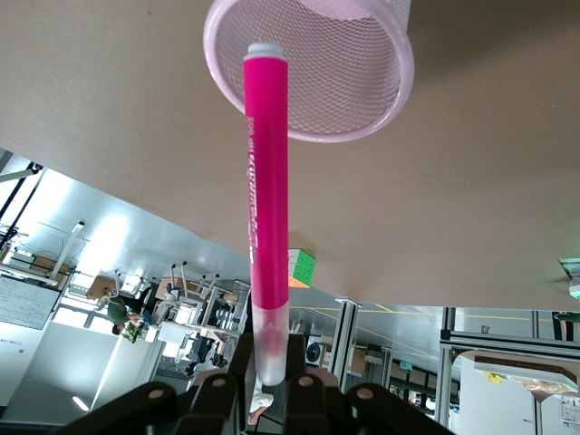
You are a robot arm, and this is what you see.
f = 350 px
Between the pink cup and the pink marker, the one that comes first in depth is the pink marker.
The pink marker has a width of 13 mm.
